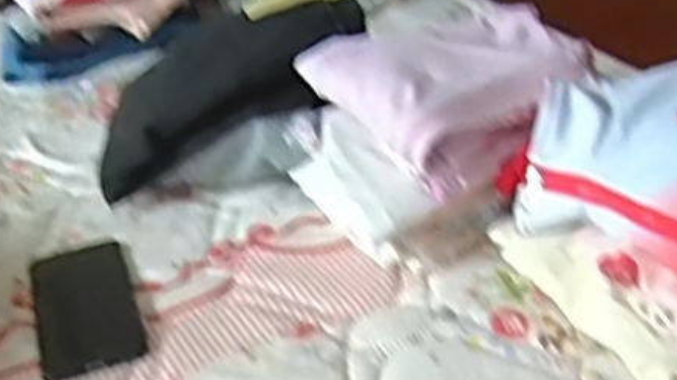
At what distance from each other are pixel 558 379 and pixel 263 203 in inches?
12.43

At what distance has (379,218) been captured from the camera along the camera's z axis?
734mm

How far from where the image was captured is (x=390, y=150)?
76.9cm

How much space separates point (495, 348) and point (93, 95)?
625mm

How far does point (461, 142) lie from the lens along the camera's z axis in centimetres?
71.6

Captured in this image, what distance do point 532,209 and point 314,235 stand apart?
0.192m

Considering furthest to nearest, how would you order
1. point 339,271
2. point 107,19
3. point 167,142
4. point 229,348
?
point 107,19
point 167,142
point 339,271
point 229,348

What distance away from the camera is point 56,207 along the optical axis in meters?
0.908

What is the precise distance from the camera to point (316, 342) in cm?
71.1

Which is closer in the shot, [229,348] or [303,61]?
[229,348]

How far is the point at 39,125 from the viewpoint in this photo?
1056 mm

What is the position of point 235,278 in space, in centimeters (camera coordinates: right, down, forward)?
(-8.3, 7.1, 78.3)

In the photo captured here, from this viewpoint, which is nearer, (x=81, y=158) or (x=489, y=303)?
(x=489, y=303)

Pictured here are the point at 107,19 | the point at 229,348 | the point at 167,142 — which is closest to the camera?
the point at 229,348

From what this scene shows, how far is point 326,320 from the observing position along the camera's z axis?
2.409 ft

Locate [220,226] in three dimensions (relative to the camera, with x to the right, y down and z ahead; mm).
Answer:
(-104, 32, 851)

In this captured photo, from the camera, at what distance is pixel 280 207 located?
0.861 metres

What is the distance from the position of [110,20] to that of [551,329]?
2.300 feet

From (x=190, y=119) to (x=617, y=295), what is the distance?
1.291 ft

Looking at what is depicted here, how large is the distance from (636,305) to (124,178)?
17.70 inches

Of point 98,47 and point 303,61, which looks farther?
point 98,47

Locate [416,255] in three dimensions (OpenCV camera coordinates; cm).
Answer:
(6.2, 5.2, 77.9)

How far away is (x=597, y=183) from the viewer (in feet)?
2.240
